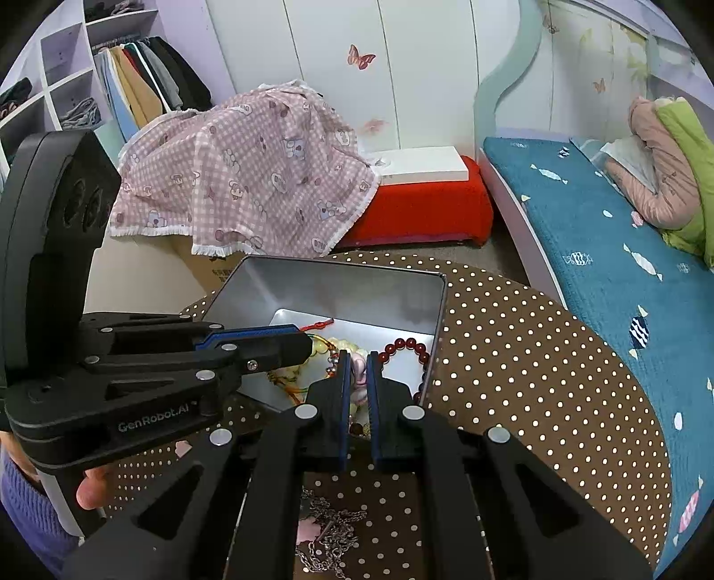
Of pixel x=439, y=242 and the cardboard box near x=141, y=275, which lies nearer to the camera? the cardboard box near x=141, y=275
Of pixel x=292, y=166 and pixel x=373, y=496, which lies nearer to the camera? pixel x=373, y=496
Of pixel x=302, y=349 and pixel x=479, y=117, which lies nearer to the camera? pixel x=302, y=349
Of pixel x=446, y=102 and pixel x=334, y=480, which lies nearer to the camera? pixel x=334, y=480
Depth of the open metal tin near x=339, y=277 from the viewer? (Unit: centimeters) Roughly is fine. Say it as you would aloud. seventeen centimetres
